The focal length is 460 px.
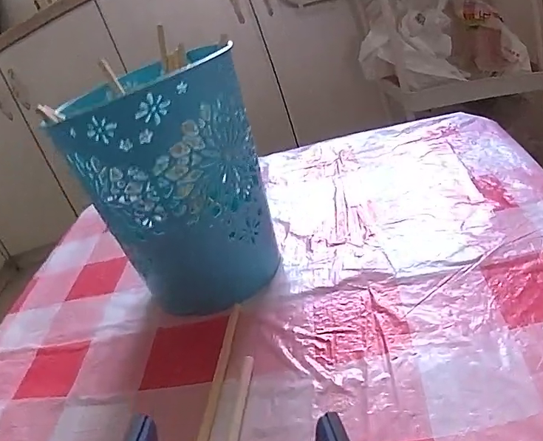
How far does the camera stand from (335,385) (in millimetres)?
221

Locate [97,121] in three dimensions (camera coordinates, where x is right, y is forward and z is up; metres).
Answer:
(-0.089, 0.224, 0.055)

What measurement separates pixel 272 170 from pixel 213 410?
0.974ft

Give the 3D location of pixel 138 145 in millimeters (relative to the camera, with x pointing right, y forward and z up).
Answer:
(-69, 233, 42)

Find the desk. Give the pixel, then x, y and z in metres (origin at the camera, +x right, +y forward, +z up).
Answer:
[493, 339], at (0.119, 0.214, -0.057)

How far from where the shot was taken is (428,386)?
0.202 metres

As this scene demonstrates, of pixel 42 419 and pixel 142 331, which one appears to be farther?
pixel 142 331

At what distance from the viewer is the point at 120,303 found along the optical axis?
1.131 feet

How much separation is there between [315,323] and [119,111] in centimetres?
16.4

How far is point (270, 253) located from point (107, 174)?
126 mm

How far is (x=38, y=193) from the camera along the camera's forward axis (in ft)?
4.467

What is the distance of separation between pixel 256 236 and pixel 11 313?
26.6cm

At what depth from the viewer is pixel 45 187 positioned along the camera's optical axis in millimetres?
1346

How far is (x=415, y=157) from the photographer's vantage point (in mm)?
412

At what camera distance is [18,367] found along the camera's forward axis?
1.007ft

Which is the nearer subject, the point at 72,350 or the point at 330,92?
the point at 72,350

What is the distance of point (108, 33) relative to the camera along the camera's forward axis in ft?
3.586

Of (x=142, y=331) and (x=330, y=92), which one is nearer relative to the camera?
(x=142, y=331)

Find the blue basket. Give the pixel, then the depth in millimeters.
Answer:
(176,191), 252 millimeters
